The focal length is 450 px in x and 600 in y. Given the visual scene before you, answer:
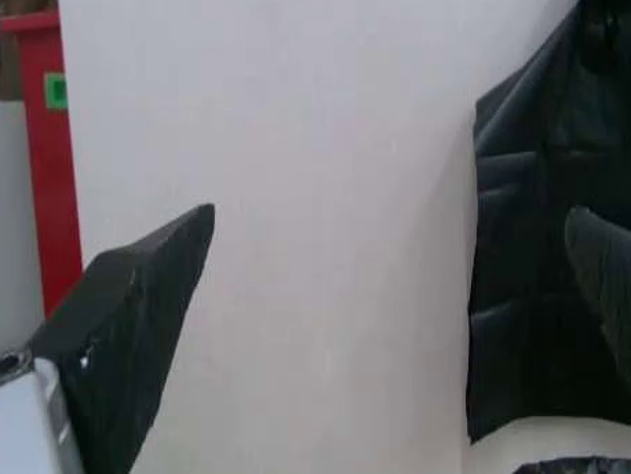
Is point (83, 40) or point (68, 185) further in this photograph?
point (68, 185)

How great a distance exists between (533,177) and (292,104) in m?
0.269

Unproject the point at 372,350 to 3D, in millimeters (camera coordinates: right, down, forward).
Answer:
(71, 103, 541)

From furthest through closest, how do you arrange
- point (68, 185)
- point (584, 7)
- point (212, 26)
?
1. point (68, 185)
2. point (212, 26)
3. point (584, 7)

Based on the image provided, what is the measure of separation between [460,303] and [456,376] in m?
0.070

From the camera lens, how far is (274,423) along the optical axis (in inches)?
22.66

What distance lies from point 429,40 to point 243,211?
0.850 feet

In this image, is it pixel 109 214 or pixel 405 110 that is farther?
pixel 109 214

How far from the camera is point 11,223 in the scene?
0.815 meters

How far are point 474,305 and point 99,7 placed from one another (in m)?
0.492

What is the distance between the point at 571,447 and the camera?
0.525 m

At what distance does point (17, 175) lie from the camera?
0.804 metres

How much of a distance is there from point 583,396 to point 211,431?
45.7cm

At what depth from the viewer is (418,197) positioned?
505 mm

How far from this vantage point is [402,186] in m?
0.506

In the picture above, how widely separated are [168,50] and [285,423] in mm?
366

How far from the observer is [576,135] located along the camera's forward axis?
1.435 ft

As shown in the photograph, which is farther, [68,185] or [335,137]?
[68,185]

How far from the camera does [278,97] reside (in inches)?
20.20

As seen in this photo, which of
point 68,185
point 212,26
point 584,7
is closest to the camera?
point 584,7

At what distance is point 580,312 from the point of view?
473 mm

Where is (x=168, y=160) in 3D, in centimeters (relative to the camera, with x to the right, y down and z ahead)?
(-17.2, -6.8, 54.5)

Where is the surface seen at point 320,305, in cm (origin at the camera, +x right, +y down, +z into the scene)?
(0.8, 6.1, 54.2)
